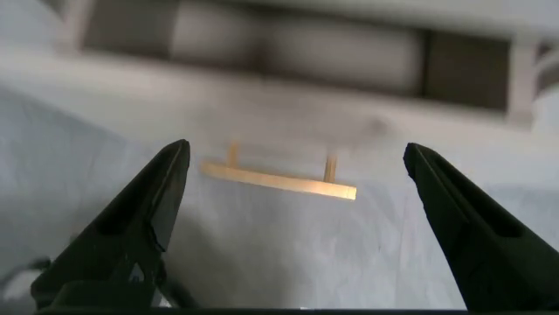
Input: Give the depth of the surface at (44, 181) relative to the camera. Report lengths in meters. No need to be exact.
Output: 0.69 meters
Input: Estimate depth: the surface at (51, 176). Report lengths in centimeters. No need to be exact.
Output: 70 centimeters
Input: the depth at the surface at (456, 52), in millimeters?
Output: 277 millimeters
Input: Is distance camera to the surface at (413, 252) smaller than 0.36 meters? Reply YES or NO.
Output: NO
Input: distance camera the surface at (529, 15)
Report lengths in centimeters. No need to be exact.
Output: 17 centimeters
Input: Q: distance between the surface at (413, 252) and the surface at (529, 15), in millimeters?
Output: 604 millimeters
